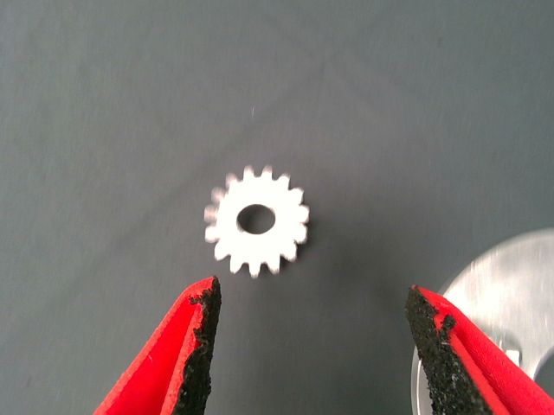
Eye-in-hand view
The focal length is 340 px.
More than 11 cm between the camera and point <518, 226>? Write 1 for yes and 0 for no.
1
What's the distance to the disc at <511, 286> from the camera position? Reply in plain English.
The camera is 13.3 cm from the disc at <511, 286>.
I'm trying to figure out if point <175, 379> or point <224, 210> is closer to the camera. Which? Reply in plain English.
That would be point <175, 379>.
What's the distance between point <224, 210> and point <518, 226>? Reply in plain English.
The distance is about 12.6 cm.
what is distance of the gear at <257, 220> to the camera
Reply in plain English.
The camera is 15.1 cm from the gear at <257, 220>.
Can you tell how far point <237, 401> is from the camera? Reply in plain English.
It's 13.8 cm away.
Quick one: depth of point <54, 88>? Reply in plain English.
Estimated at 16.8 cm.
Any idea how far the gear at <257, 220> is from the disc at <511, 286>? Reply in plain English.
Just about 10.7 cm.
